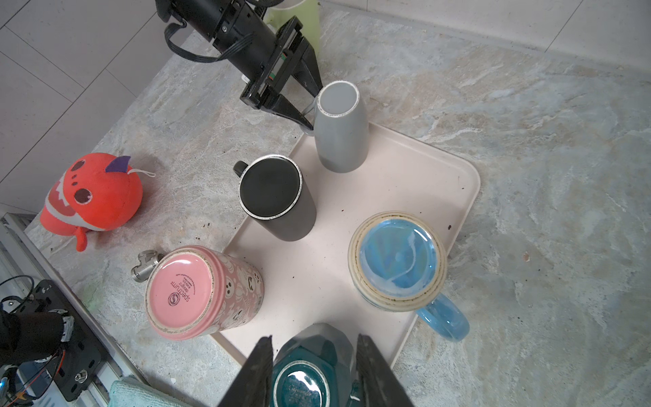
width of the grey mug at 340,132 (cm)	7.6
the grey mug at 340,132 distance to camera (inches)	11.6
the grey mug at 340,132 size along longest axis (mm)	115
